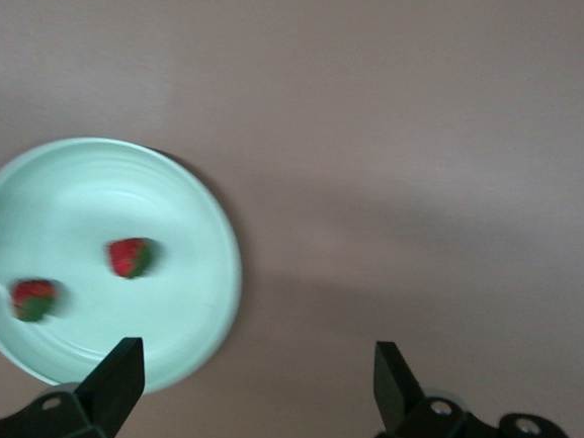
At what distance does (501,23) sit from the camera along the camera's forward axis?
30.4 cm

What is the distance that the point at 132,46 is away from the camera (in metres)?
0.29

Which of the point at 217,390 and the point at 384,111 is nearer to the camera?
the point at 384,111

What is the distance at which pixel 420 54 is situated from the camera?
11.94 inches

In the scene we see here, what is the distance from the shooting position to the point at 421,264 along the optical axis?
0.33 meters

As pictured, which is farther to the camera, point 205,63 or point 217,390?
point 217,390

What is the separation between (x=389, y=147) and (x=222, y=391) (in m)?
0.25

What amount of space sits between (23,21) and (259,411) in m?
0.36

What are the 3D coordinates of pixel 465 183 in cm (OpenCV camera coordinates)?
(14.2, -2.9, 32.4)

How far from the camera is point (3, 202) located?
283 millimetres

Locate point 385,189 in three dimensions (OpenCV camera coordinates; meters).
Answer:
(0.075, -0.024, 0.319)

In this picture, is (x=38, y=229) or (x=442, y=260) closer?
(x=38, y=229)

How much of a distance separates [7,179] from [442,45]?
0.34 meters

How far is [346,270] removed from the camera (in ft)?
1.08

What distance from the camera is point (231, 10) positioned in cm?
28.8

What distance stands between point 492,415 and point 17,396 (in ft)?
1.38

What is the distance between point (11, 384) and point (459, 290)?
0.39 m

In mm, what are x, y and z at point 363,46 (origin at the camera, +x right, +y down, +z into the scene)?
(55, -133, 299)

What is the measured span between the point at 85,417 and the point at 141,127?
9.47 inches

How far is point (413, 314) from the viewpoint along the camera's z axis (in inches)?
13.40

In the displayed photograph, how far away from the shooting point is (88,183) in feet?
0.97
